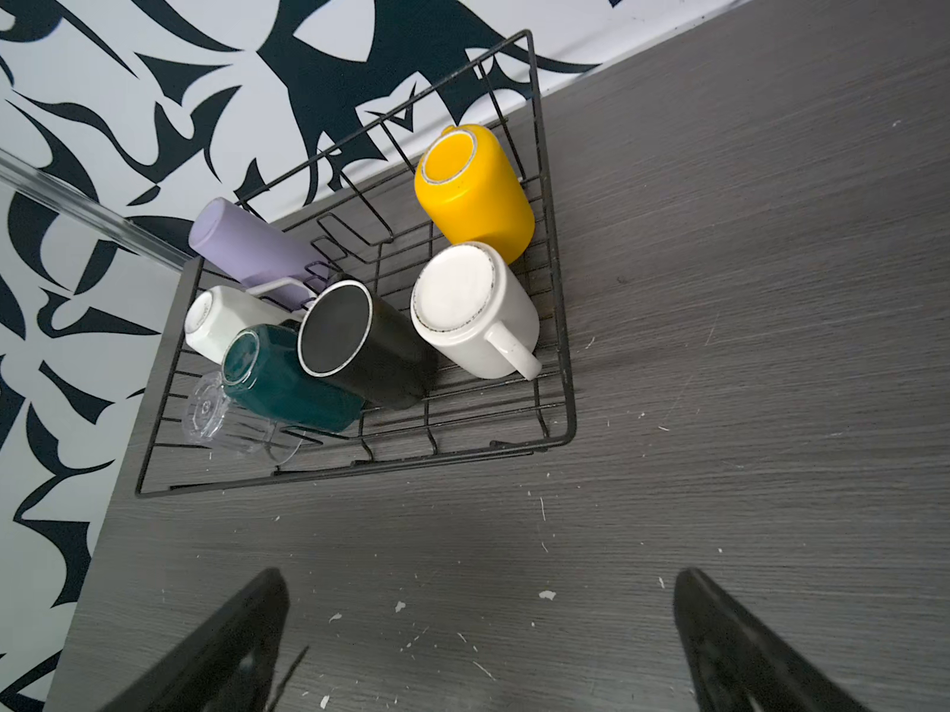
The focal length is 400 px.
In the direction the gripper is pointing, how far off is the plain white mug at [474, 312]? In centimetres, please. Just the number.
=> 19.9
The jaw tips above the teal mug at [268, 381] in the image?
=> no
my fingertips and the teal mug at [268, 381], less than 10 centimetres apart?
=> no
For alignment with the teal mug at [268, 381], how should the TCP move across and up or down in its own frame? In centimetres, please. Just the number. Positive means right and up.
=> [-18.1, -7.4]
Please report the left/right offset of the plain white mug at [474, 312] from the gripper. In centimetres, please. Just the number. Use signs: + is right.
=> -1.1
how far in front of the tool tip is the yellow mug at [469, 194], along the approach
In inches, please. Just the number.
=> 10.8
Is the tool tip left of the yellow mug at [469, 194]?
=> no
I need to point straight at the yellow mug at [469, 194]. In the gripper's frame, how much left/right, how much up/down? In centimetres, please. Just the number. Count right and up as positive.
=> [-1.6, 5.6]
